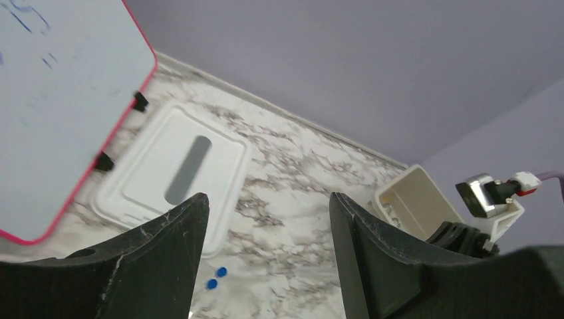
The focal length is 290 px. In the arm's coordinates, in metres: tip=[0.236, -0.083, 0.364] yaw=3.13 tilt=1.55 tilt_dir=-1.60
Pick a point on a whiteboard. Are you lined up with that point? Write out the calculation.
Whiteboard: at (79, 61)
Going straight down, the gripper lands at: (140, 317)
Gap right in the picture ≈ -0.193 m
Gap up in the picture ≈ 0.304 m
Picture right, in the arm's axes = (cos(yaw), sin(yaw)) = (cos(3.13), sin(3.13)) = (-1.000, 0.012)
Picture up, in the arm's axes = (-sin(yaw), cos(yaw)) = (-0.012, -1.000)
Move = gap right × picture right + gap up × picture up = -0.193 × (-1.000, 0.012) + 0.304 × (-0.012, -1.000) = (0.189, -0.306) m
Goal = tip + move = (0.236, -0.083) + (0.189, -0.306) = (0.425, -0.389) m
Length of the move = √(0.189² + (-0.306)²) = 0.360 m
Lined up (within 0.02 m)? 0.360 ≥ 0.02, so no
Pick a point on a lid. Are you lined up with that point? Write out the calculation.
Lid: at (187, 157)
Going straight down, the gripper lands at: (140, 317)
Gap right in the picture ≈ 0.006 m
Gap up in the picture ≈ 0.270 m
Picture right, in the arm's axes = (cos(yaw), sin(yaw)) = (cos(3.13), sin(3.13)) = (-1.000, 0.012)
Picture up, in the arm's axes = (-sin(yaw), cos(yaw)) = (-0.012, -1.000)
Move = gap right × picture right + gap up × picture up = 0.006 × (-1.000, 0.012) + 0.270 × (-0.012, -1.000) = (-0.009, -0.270) m
Goal = tip + move = (0.236, -0.083) + (-0.009, -0.270) = (0.227, -0.353) m
Length of the move = √((-0.009)² + (-0.270)²) = 0.270 m
Lined up (within 0.02 m)? 0.270 ≥ 0.02, so no
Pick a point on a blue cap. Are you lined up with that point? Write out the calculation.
Blue cap: at (222, 272)
Going straight down, the gripper lands at: (140, 317)
Gap right in the picture ≈ 0.108 m
Gap up in the picture ≈ 0.078 m
Picture right, in the arm's axes = (cos(yaw), sin(yaw)) = (cos(3.13), sin(3.13)) = (-1.000, 0.012)
Picture up, in the arm's axes = (-sin(yaw), cos(yaw)) = (-0.012, -1.000)
Move = gap right × picture right + gap up × picture up = 0.108 × (-1.000, 0.012) + 0.078 × (-0.012, -1.000) = (-0.109, -0.077) m
Goal = tip + move = (0.236, -0.083) + (-0.109, -0.077) = (0.127, -0.160) m
Length of the move = √((-0.109)² + (-0.077)²) = 0.133 m
Lined up (within 0.02 m)? 0.133 ≥ 0.02, so no
